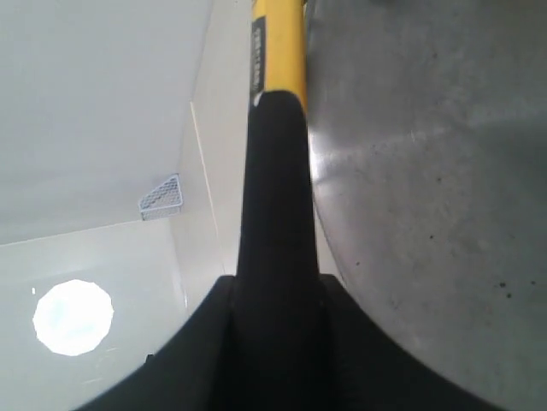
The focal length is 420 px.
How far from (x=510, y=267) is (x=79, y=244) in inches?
60.70

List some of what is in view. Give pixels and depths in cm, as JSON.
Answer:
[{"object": "plate", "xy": [427, 171], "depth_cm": 16.9}]

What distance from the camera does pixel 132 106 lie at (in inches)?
26.70

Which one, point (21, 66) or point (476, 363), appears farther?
point (21, 66)

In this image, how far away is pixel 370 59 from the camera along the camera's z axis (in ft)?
0.628

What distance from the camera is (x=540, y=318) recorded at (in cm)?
12.8

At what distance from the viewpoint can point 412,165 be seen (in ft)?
0.579

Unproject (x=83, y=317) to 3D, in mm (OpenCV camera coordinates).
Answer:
(-658, 446, 1482)

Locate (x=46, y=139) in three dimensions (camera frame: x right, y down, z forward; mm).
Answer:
(-375, -82, 708)

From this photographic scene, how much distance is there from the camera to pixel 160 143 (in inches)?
34.89

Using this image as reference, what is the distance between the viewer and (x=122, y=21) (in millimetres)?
465

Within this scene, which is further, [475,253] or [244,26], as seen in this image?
[244,26]

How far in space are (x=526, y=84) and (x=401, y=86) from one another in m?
0.057

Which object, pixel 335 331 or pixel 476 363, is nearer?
pixel 335 331

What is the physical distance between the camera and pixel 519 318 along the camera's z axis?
0.446 feet

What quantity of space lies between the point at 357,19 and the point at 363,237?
106 millimetres

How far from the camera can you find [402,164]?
18.3cm

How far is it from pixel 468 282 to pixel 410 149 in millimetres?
56
